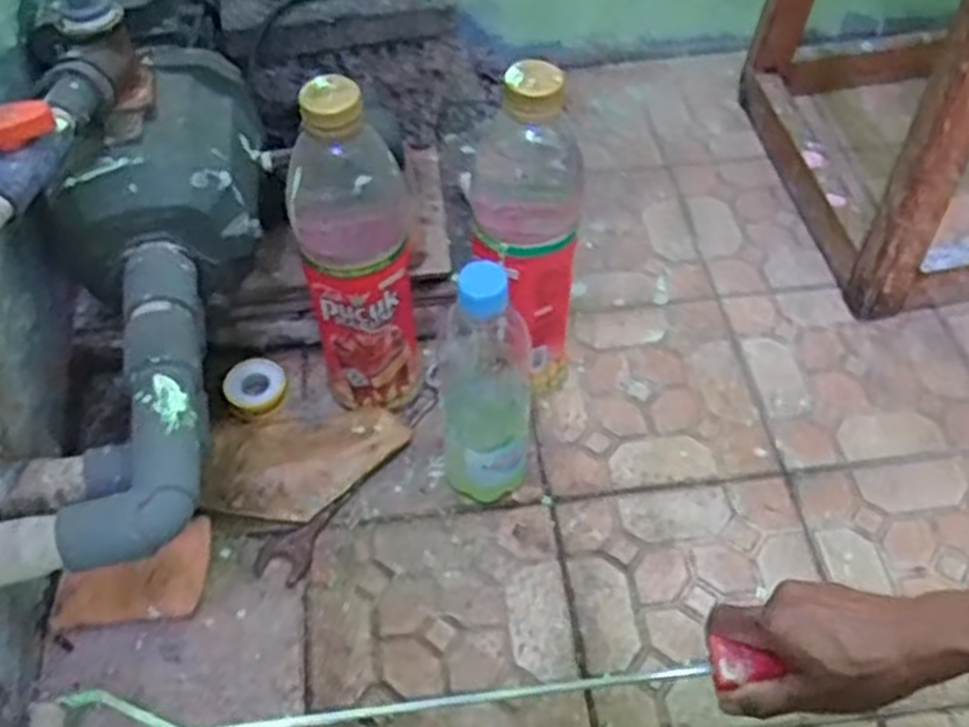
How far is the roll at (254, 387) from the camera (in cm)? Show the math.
Edge pixels: (221, 386), (287, 386)
True size ≈ 5.8 cm
Size in the image = 287 − 221 = 66 px
Focal length ≈ 910 px
Distance = focal length × true size ÷ size in the image = 910 × 5.8 ÷ 66 = 80.0 cm
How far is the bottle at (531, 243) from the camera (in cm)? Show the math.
Edge pixels: (535, 59), (535, 389)
True size ≈ 25.8 cm
Size in the image = 389 − 59 = 330 px
Distance = focal length × true size ÷ size in the image = 910 × 25.8 ÷ 330 = 71.1 cm
